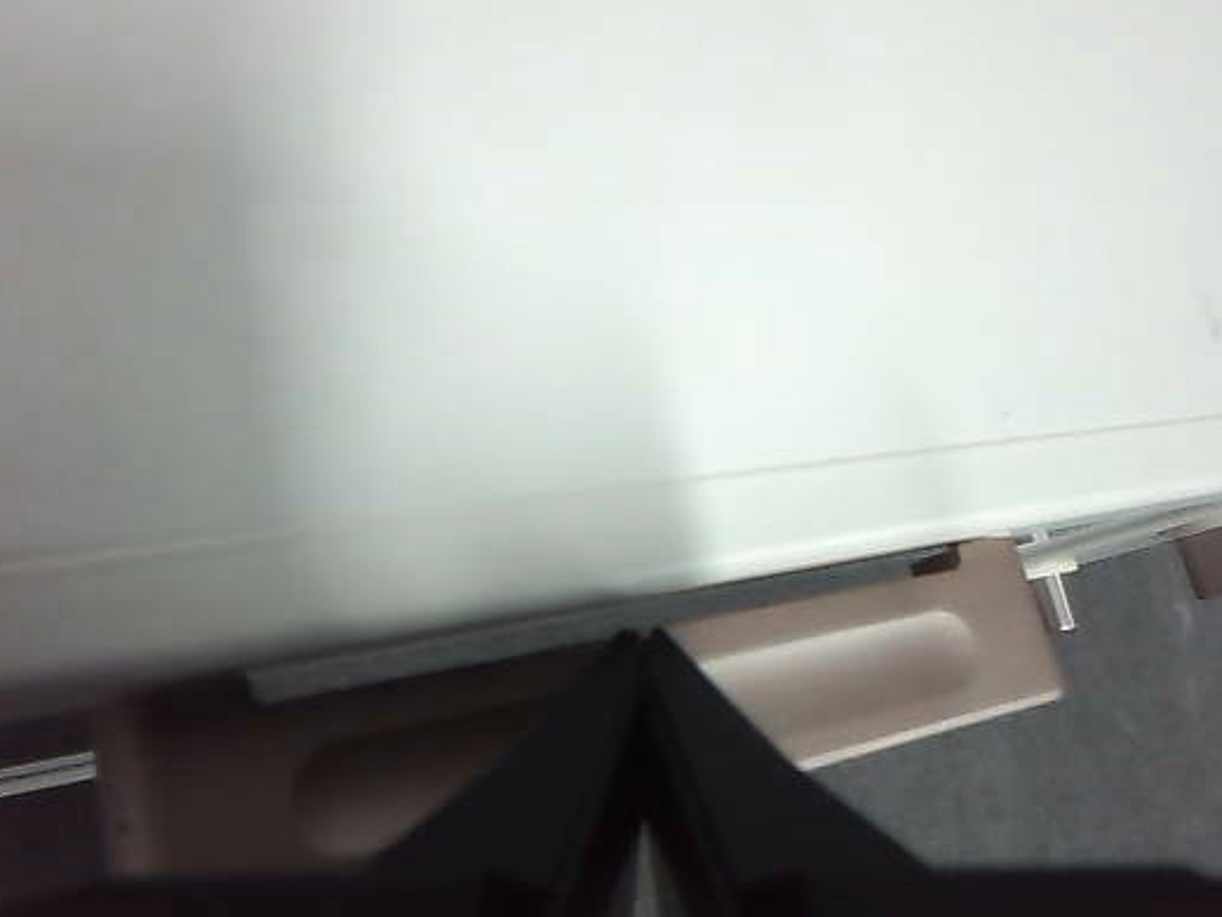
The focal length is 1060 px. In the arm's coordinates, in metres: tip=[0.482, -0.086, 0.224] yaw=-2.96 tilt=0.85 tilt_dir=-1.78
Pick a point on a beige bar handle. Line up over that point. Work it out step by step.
Beige bar handle: at (858, 673)
Going straight down, the gripper lands at: (642, 709)
Gap right in the picture ≈ 0.039 m
Gap up in the picture ≈ 0.010 m
Picture right, in the arm's axes = (cos(yaw), sin(yaw)) = (cos(-2.96), sin(-2.96)) = (-0.984, -0.181)
Picture up, in the arm's axes = (-sin(yaw), cos(yaw)) = (0.181, -0.984)
Move = gap right * picture right + gap up * picture up = 0.039 * (-0.984, -0.181) + 0.010 * (0.181, -0.984) = (-0.037, -0.017) m
New position = tip + move = (0.482, -0.086) + (-0.037, -0.017) = (0.445, -0.103) m
Length of the move = sqrt((-0.037)^2 + (-0.017)^2) = 0.041 m
Lined up to begin with (within 0.02 m)? 0.041 >= 0.02, so no
